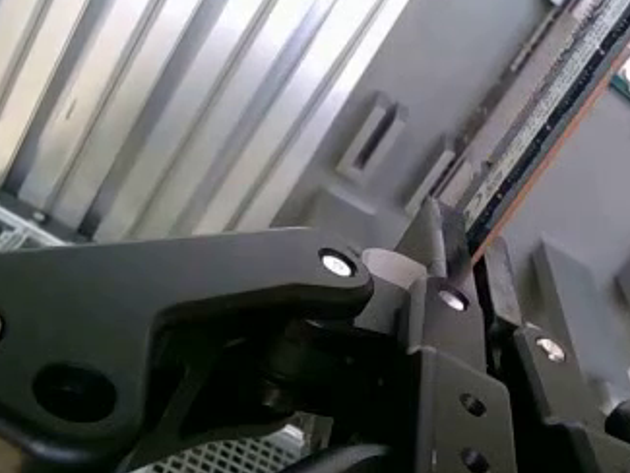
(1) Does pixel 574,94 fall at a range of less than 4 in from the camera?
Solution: nope
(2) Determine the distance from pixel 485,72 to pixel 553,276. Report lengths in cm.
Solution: 10 cm
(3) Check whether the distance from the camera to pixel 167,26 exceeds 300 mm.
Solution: yep
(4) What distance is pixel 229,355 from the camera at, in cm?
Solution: 10 cm
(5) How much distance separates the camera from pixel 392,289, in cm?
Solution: 12 cm
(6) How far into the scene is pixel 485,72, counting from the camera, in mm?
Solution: 337 mm
